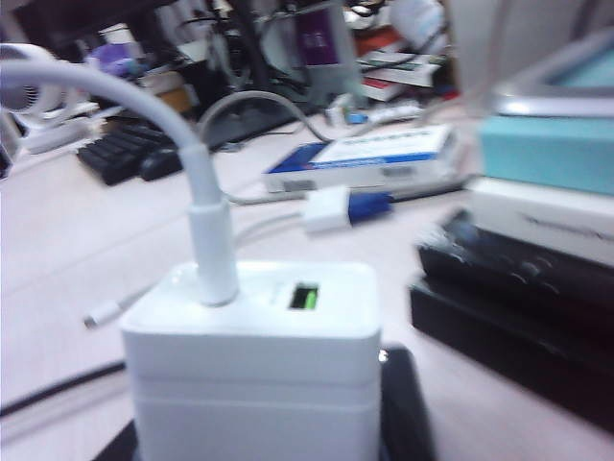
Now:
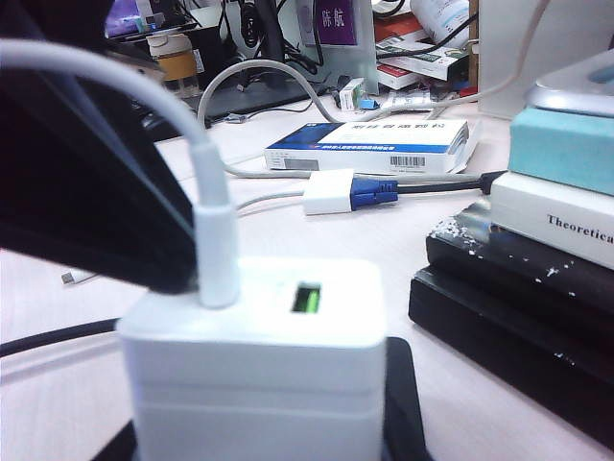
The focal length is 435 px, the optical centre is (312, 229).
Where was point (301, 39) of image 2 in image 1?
[288, 63]
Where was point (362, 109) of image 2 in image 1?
[352, 123]
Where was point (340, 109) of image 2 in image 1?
[331, 125]
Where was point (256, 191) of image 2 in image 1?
[257, 216]
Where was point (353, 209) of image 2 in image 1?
[351, 224]
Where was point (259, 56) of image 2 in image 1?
[248, 84]
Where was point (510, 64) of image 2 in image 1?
[488, 65]
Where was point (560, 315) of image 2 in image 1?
[547, 308]
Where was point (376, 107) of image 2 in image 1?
[365, 120]
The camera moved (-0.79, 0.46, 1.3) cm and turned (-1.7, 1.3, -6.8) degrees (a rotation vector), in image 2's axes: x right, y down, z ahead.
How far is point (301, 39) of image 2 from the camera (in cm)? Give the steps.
In image 1: (288, 63)
Lens distortion: small
With the camera's turn undone = (288, 63) rotated by (1.7, -1.3, 6.8) degrees = (299, 46)
Parallax in y = 46 - 39 = 7 px, too small to triangulate
Depth ~ 81.3 cm
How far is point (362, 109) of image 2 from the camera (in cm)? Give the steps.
In image 1: (352, 123)
Lens distortion: small
With the camera's turn undone = (352, 123) rotated by (1.7, -1.3, 6.8) degrees = (355, 114)
Parallax in x = 355 - 362 = -7 px, too small to triangulate
Depth ~ 63.9 cm
